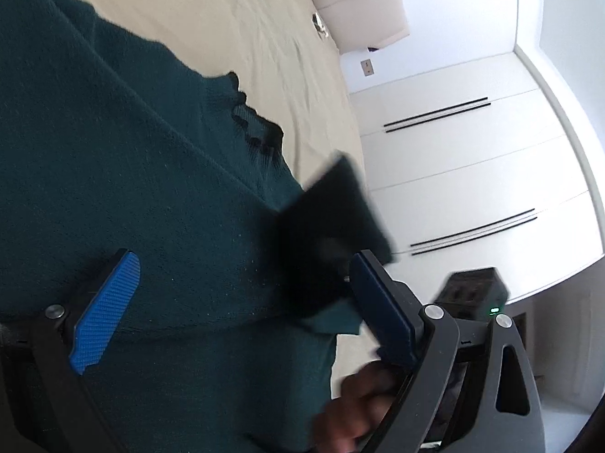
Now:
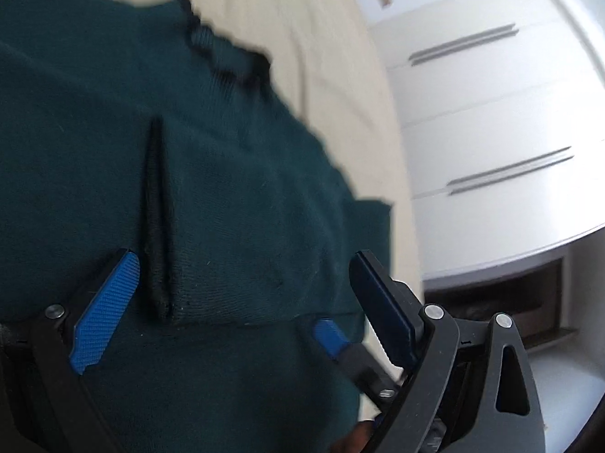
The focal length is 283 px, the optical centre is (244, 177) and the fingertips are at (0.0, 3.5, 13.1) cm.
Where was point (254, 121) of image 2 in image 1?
[267, 179]
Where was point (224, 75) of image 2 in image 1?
[253, 143]
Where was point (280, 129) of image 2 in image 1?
[282, 188]
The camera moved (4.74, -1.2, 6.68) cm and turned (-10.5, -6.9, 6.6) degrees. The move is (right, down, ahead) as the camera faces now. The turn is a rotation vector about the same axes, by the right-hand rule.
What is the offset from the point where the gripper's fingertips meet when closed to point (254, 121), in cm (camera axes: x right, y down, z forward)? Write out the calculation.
Same point in image 1: (267, 179)
Lens distortion: small
With the camera's turn undone = (267, 179) rotated by (10.5, 6.9, -6.6) degrees = (300, 121)
Parallax in x = 300 - 254 = 46 px
Pixels from centre = 300 - 244 = 56 px
Depth = (focal length * move right - pixels from centre * move ahead) / parallax = (283 * 4.74 - 56 * 6.68) / 46 = (1341.42 - 374.08) / 46 = 967.34 / 46 = 21.0 cm
Right of the camera = (x - centre x) * depth / focal length = (254 - 244) * 21.0 / 283 = 0.7 cm
Down from the camera = (y - centre y) * depth / focal length = (121 - 177) * 21.0 / 283 = -4.2 cm
From the fingertips = (right, down, depth) - fingertips = (0.7, -4.2, 21.0) - (0.0, 3.5, 13.1) = (0.7, -7.7, 7.9) cm
Is that point where the fingertips would close? no
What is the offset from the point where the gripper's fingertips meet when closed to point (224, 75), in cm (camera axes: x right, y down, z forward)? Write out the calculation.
Same point in image 1: (253, 143)
Lens distortion: small
With the camera's turn undone = (253, 143) rotated by (10.5, 6.9, -6.6) degrees = (281, 85)
Parallax in x = 281 - 224 = 57 px
Pixels from centre = 281 - 244 = 37 px
Depth = (focal length * move right - pixels from centre * move ahead) / parallax = (283 * 4.74 - 37 * 6.68) / 57 = (1341.42 - 247.16) / 57 = 1094.26 / 57 = 19.2 cm
Right of the camera: about -1.4 cm
Down from the camera: about -7.3 cm
From the fingertips = (right, down, depth) - fingertips = (-1.4, -7.3, 19.2) - (0.0, 3.5, 13.1) = (-1.4, -10.8, 6.1) cm
Is that point where the fingertips would close? no
